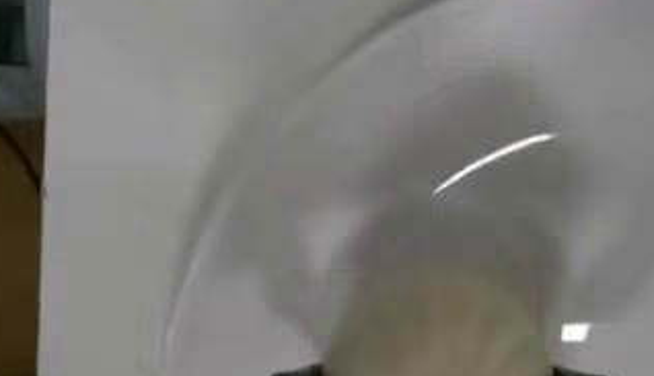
Looking through the camera, the spot at <397, 311> is about 23.0 centimeters away.
The distance between the lens and the spot at <256, 301> is 24.2 centimeters.
Looking through the camera, the spot at <60, 362> is about 27.1 centimeters away.
Looking through the camera, the spot at <570, 136> is about 23.4 centimeters away.
The distance from the camera to the spot at <646, 245> comes out to 23.3 centimeters.
The distance from the camera to the spot at <130, 54> comes out to 26.6 centimeters.
The spot at <346, 251> is at a depth of 24.4 centimeters.
